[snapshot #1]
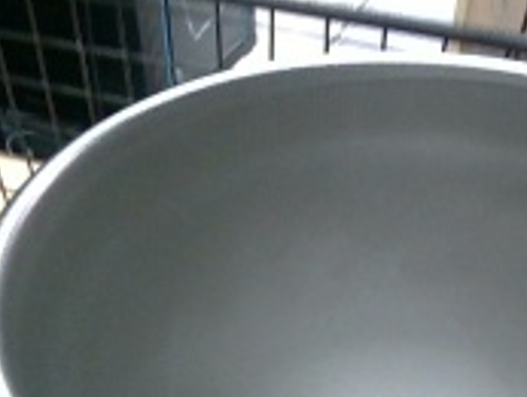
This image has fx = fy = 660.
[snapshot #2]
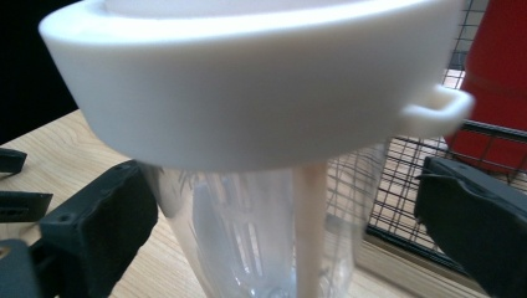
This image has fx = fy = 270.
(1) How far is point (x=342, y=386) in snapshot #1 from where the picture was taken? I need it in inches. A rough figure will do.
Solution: 5 inches
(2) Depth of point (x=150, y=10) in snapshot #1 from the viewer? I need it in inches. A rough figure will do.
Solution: 55 inches
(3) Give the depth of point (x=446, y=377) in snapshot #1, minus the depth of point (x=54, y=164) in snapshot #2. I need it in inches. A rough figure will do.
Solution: -6 inches
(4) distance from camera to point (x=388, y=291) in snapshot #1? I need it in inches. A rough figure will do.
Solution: 5 inches
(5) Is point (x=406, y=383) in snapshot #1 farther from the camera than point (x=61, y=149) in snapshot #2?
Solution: Nope
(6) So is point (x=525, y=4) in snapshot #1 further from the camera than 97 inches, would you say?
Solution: Nope
